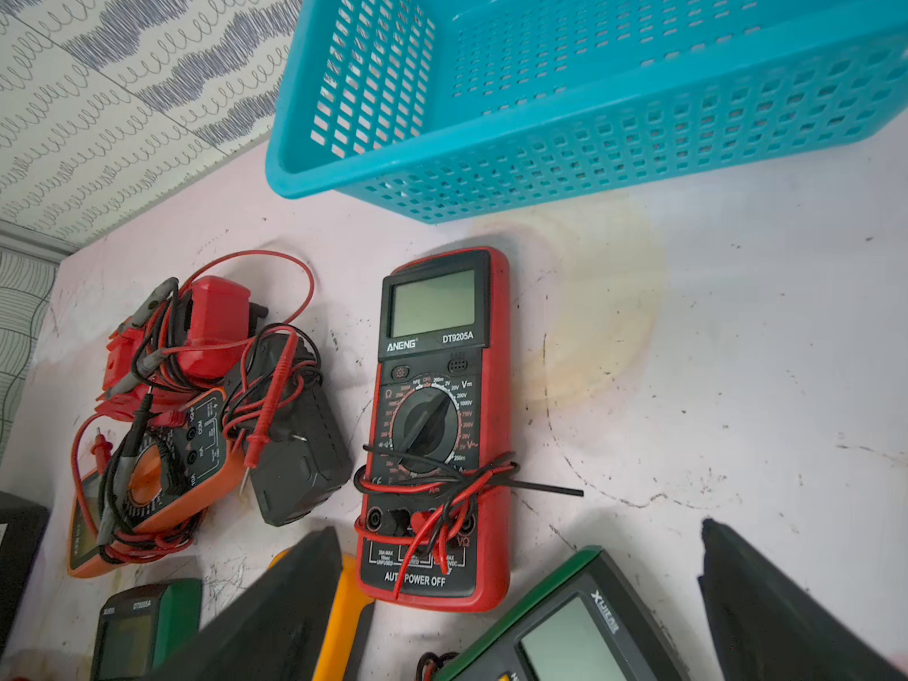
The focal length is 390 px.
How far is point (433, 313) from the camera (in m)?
0.242
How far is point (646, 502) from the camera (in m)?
0.195
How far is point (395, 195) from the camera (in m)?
0.247
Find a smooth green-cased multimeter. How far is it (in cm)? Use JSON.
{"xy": [581, 631], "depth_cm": 17.1}
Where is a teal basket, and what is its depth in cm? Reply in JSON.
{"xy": [462, 103], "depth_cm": 32.1}
